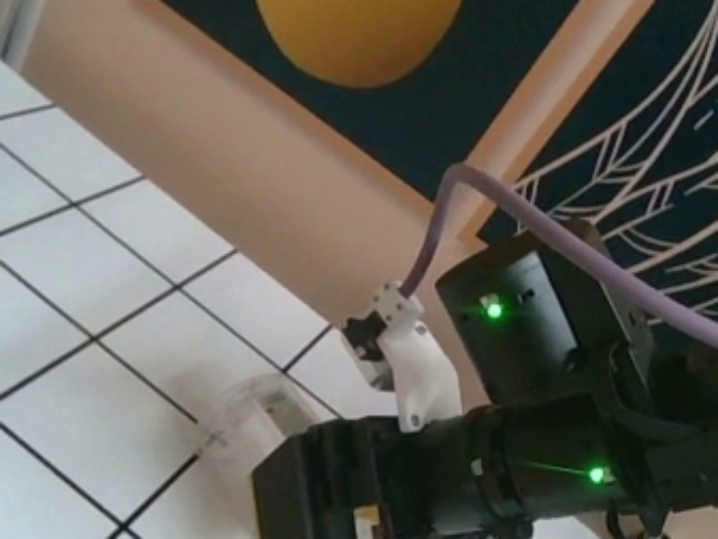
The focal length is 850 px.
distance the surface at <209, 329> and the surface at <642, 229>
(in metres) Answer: 0.334 metres
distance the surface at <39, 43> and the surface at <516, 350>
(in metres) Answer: 0.607 metres
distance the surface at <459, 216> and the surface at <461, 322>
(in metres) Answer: 0.354 metres
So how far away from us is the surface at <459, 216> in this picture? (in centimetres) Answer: 69.7 centimetres
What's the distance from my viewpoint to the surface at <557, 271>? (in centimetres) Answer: 33.1 centimetres
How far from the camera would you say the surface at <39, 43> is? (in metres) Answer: 0.775 metres
